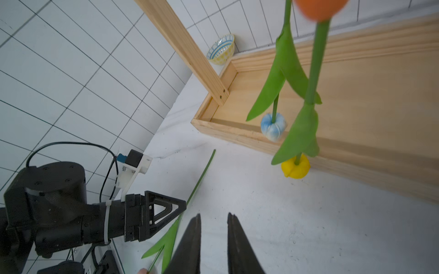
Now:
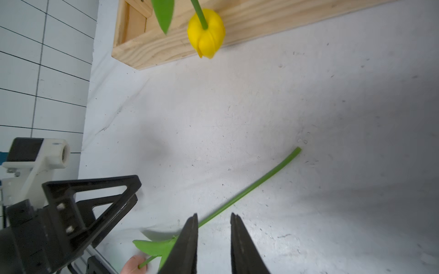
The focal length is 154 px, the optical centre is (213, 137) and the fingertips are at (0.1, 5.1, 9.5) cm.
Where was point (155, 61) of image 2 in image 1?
[215, 136]
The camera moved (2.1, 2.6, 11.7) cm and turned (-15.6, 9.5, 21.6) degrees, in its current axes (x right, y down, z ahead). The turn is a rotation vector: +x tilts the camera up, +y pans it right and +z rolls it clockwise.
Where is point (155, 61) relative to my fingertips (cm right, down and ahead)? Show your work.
Match in image 1: (215, 136)
Lens distortion: small, but non-square pixels can throw off triangulation
Depth ≈ 27.2 cm
Right of the camera ≈ -10.2 cm
Down from the camera ≈ -12.4 cm
Offset = (right, down, depth) - fingertips = (-10.2, -12.4, 27.2) - (0.1, 5.1, 9.5) = (-10.3, -17.5, 17.7) cm
Between the fingers? no
